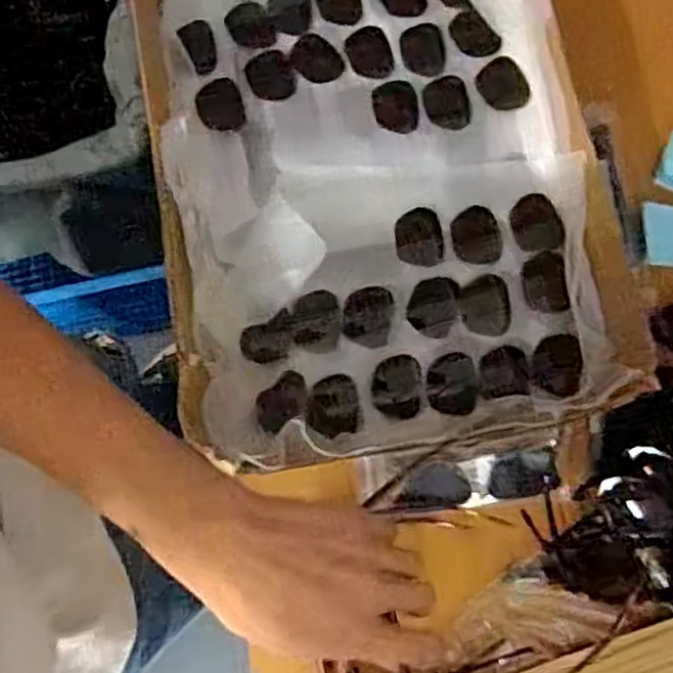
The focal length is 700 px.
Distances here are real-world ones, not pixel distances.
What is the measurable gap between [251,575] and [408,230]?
30.9 cm

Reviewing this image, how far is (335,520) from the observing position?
0.386 m

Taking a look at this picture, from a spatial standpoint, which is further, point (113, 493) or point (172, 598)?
point (172, 598)

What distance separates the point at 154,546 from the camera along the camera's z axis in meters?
0.364

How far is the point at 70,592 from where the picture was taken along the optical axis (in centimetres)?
44.3

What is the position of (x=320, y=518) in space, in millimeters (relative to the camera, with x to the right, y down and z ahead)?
(-8, 96, 384)

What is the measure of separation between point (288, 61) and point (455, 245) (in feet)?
0.692

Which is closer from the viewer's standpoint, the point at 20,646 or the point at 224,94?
the point at 20,646

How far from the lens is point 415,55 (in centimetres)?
58.2

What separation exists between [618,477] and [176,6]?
0.524 meters

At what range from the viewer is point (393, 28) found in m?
0.583

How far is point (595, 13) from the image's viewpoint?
65.4cm

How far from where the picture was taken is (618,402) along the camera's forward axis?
1.609ft

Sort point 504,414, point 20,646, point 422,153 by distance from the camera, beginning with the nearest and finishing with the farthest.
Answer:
point 20,646
point 504,414
point 422,153

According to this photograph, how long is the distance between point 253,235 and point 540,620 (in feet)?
1.209

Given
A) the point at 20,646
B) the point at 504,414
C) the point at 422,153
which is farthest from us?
the point at 422,153

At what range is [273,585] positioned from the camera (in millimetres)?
370

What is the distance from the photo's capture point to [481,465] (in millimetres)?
565

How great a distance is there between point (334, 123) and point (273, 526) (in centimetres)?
34.3

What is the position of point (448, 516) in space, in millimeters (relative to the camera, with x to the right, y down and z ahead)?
(90, 141, 570)

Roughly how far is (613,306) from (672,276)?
0.111m

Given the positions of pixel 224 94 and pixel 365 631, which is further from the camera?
pixel 224 94

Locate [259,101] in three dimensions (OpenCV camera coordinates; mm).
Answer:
(-64, -196, 569)
